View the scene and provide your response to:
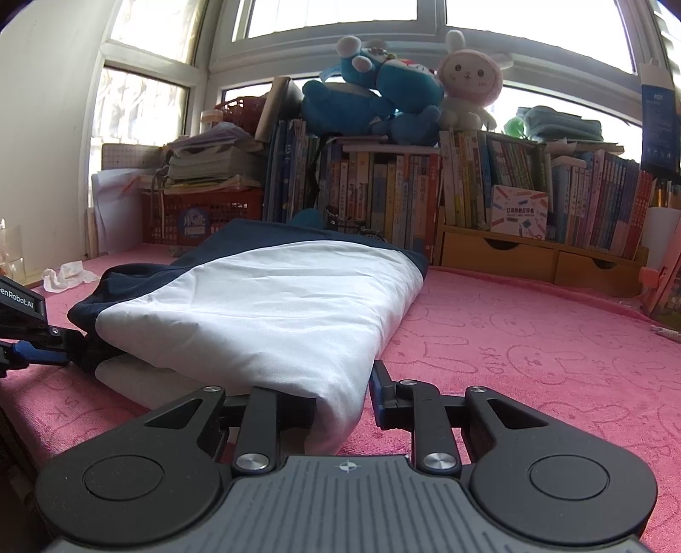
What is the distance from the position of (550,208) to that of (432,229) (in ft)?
0.860

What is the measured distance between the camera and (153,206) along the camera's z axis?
650 millimetres

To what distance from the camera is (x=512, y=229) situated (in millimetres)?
543

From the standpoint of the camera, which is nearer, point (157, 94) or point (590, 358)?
point (590, 358)

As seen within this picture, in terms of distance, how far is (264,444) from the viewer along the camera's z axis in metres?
0.061

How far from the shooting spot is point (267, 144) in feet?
1.979

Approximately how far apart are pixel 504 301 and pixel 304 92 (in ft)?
1.774

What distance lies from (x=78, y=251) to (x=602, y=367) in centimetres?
92.3

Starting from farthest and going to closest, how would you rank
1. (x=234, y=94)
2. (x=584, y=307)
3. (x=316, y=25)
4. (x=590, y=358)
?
(x=234, y=94) → (x=316, y=25) → (x=584, y=307) → (x=590, y=358)

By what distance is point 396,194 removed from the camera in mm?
618

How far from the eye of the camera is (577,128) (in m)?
0.504

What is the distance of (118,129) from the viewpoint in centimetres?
57.5

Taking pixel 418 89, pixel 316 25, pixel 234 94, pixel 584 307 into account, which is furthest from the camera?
pixel 234 94

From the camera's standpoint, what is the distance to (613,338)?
303mm

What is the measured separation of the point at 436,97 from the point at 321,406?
658mm

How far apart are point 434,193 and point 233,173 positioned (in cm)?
39.5

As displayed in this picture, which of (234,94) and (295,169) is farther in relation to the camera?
(234,94)

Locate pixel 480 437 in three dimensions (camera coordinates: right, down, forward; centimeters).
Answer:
(3.4, 3.6, 7.0)

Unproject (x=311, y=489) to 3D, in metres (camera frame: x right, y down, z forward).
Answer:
(-0.006, 0.035, 0.049)

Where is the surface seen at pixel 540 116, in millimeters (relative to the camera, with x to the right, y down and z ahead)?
(426, -391, 528)

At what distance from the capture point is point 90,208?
53.0 cm

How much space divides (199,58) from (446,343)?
1.070 m
